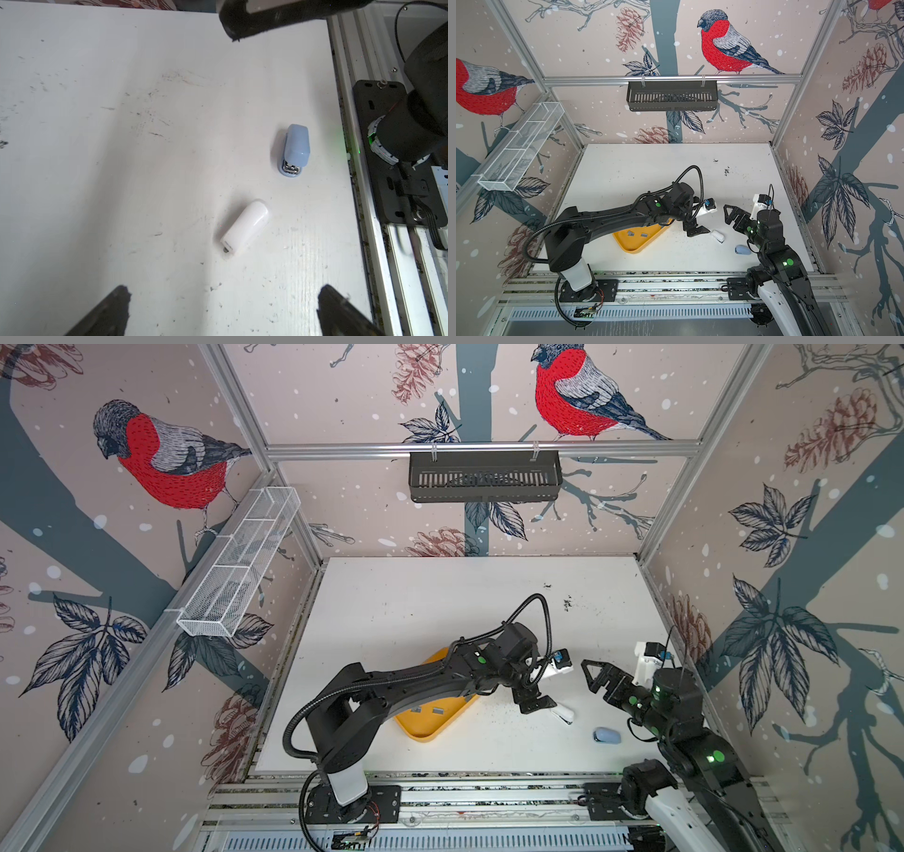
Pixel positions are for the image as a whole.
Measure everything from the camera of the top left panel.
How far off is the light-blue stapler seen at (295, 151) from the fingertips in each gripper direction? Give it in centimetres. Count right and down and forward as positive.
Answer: [+8, -1, +15]
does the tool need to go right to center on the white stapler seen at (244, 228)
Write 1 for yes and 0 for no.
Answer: 1
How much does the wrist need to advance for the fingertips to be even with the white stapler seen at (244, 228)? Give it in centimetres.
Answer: 10
